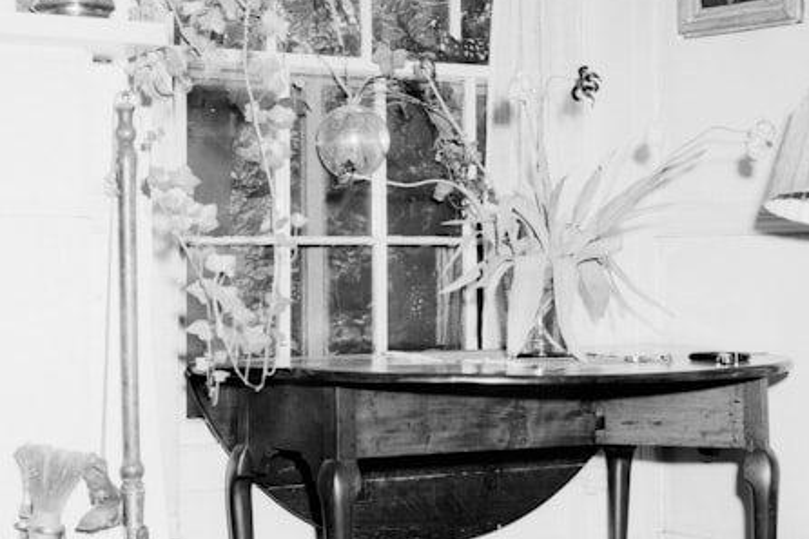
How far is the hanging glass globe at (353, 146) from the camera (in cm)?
366.2
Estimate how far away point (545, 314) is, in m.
3.84
